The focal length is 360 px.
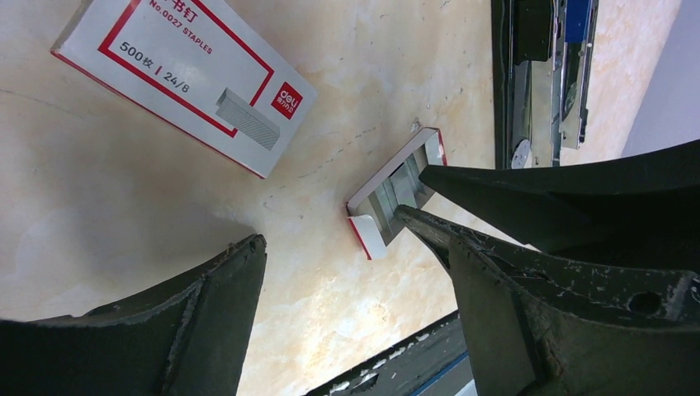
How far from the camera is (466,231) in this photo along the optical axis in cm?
14.7

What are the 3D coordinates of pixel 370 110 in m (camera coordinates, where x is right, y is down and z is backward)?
(0.007, -0.042, -0.172)

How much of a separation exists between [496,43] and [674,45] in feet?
1.925

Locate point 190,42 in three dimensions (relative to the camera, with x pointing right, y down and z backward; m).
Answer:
(-0.046, -0.043, -0.099)

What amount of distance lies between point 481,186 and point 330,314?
0.110m

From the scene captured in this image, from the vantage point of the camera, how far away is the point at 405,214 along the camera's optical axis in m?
0.179

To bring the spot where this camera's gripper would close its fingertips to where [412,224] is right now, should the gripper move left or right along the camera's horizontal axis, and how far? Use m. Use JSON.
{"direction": "right", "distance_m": 0.028}

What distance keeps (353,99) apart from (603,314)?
12.6cm

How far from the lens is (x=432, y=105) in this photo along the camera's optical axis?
8.03 inches

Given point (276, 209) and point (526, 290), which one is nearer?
point (526, 290)

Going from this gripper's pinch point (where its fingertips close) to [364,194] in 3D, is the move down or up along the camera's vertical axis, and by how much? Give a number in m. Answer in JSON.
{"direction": "up", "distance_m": 0.021}

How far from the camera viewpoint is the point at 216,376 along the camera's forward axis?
0.319ft

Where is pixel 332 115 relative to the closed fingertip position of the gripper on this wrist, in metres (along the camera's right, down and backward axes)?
(-0.010, -0.056, -0.008)

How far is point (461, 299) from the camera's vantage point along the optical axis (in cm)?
13.2

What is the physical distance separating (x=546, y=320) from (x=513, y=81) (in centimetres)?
20.6

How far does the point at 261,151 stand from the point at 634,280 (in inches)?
4.74

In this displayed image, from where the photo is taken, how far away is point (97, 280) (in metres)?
0.114

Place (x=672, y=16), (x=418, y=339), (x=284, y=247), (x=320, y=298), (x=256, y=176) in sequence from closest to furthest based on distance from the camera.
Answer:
(x=256, y=176) → (x=284, y=247) → (x=320, y=298) → (x=418, y=339) → (x=672, y=16)

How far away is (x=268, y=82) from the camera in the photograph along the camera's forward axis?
120 millimetres

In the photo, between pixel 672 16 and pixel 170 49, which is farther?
pixel 672 16

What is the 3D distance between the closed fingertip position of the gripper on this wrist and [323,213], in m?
0.031

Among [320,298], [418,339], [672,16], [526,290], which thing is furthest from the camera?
[672,16]

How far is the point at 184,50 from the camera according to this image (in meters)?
0.098

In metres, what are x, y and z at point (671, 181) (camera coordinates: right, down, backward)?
(0.098, -0.005, -0.109)

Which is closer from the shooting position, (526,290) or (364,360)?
(526,290)

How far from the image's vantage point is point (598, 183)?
0.425ft

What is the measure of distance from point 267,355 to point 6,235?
12.1 cm
